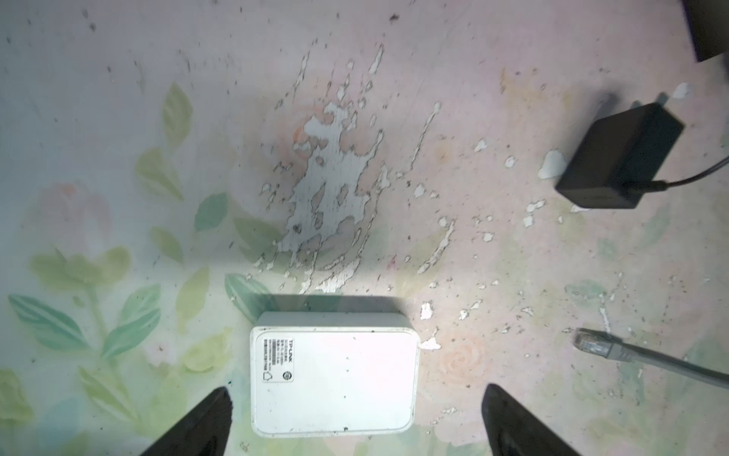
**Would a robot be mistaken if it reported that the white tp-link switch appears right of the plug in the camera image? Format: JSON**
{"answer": "yes"}

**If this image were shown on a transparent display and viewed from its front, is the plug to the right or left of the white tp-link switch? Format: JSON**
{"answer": "right"}

